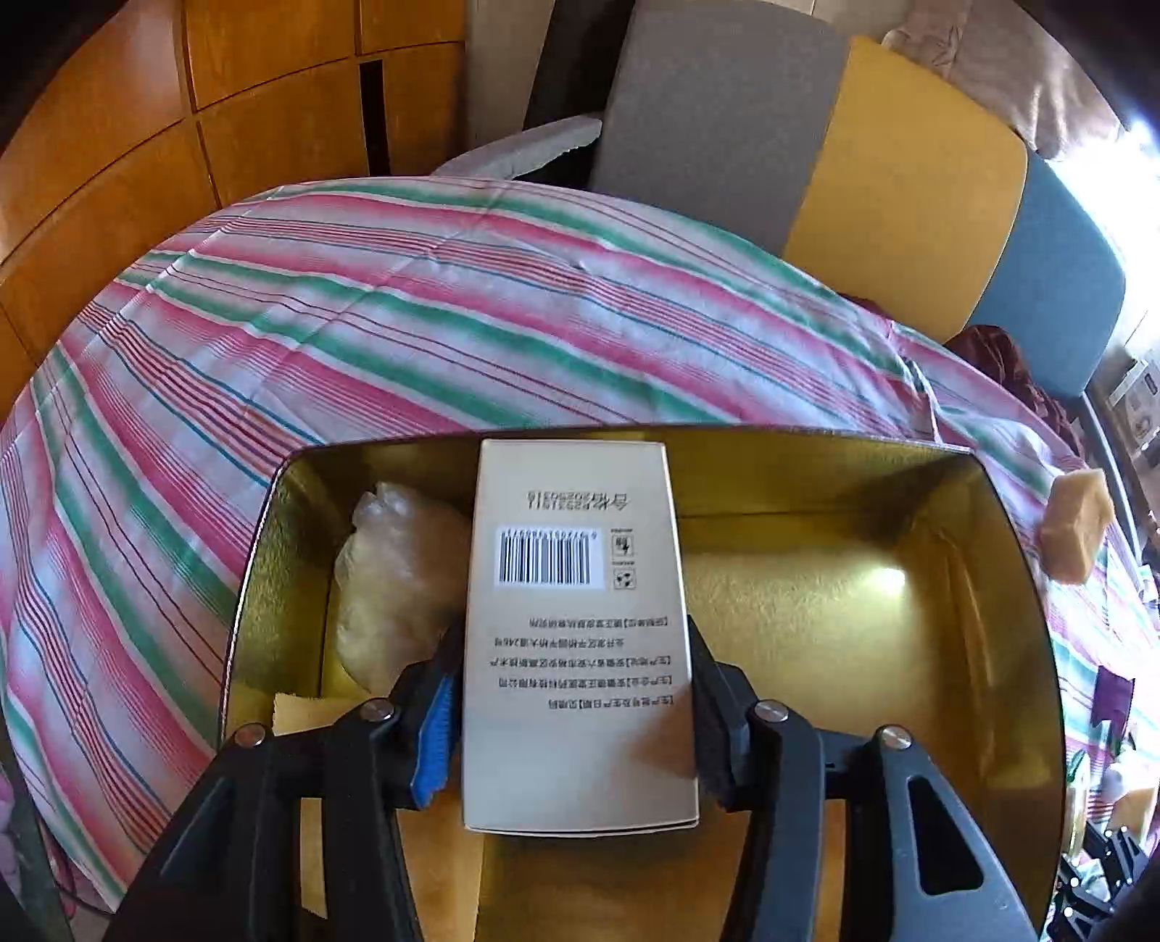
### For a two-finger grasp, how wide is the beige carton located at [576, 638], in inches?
To fit around the beige carton located at [576, 638], the fingers should spread 1.9 inches.

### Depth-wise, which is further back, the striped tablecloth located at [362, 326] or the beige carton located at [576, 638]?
Between the beige carton located at [576, 638] and the striped tablecloth located at [362, 326], the one that lies farther from the camera is the striped tablecloth.

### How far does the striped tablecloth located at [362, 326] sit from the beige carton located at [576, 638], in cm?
The distance separating the beige carton located at [576, 638] and the striped tablecloth located at [362, 326] is roughly 21.6 centimetres.

